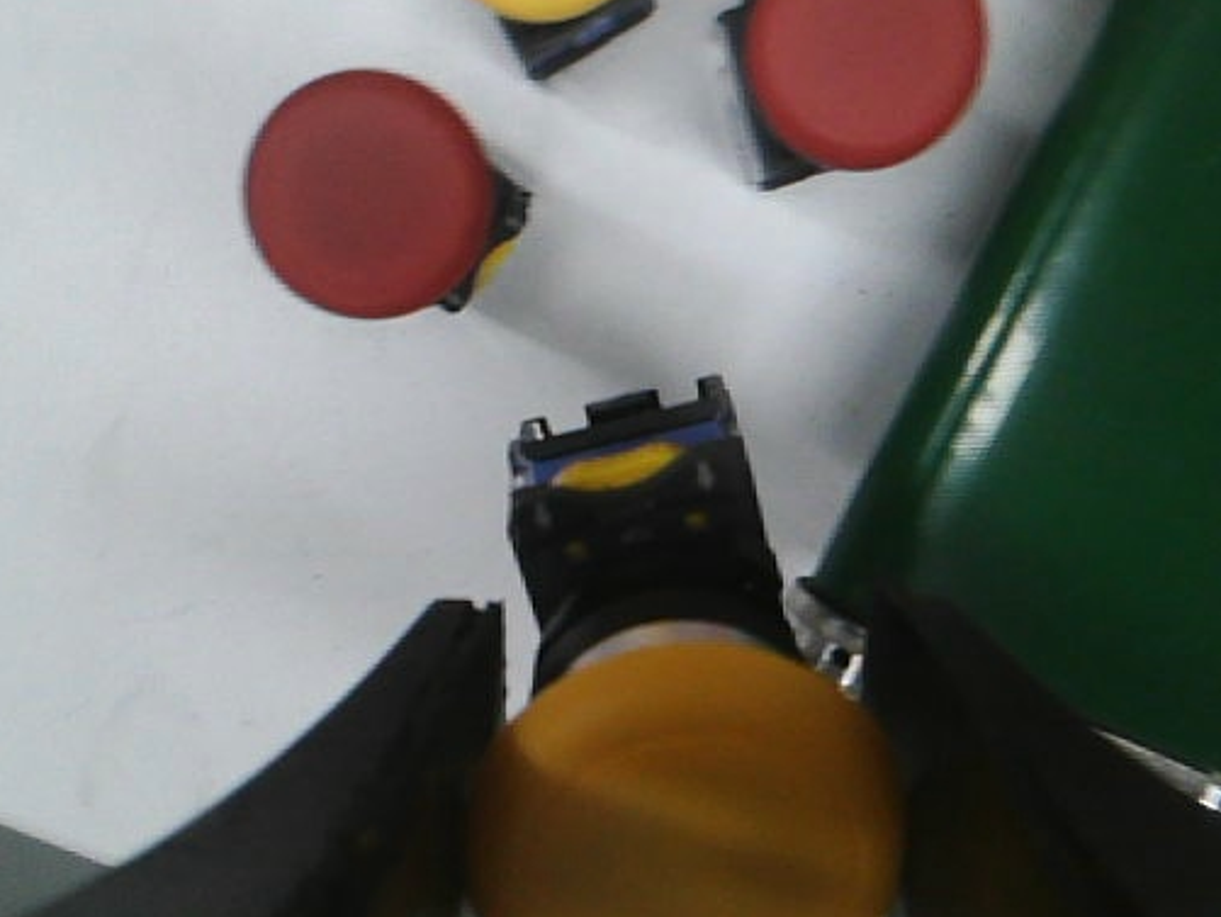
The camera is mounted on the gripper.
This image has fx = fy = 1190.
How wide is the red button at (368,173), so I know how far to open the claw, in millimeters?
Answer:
38 millimeters
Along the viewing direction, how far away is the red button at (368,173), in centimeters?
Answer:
18.6 centimeters
